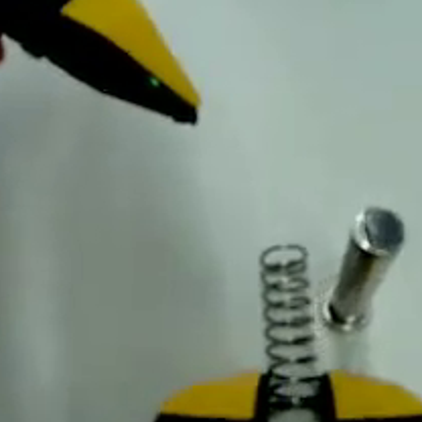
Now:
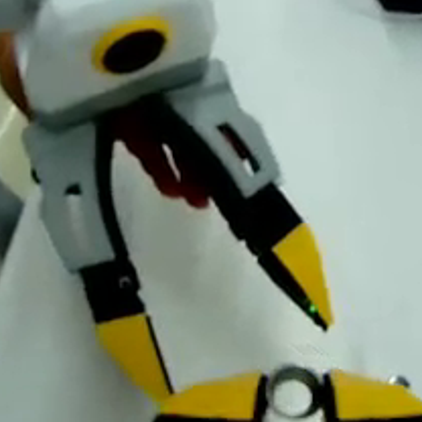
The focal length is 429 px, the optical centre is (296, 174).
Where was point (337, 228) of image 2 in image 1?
[226, 81]
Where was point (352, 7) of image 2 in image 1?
out of view
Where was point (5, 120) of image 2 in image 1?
out of view
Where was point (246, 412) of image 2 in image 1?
on the gripper
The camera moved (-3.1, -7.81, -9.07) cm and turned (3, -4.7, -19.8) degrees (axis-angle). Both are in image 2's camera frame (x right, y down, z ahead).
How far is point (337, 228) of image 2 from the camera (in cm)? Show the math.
Match in image 1: (226, 81)
Lens distortion: small
Corrected for the turn = (226, 81) rotated by (-3, 4.7, 19.8) degrees = (293, 93)
Shift in y = 93 - 228 = -135 px
Pixels from centre = 93 - 174 = -81 px
Depth = (focal length * move down - pixels from centre * move ahead) / shift = (429 * (-7.81) - (-81) * (-9.07)) / (-135) = (-3350.49 - 734.67) / (-135) = -4085.16 / (-135) = 30.3 cm
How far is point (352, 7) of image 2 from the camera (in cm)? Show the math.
Match in image 1: out of view, so can't triangulate
Estimated depth ≈ 48.6 cm
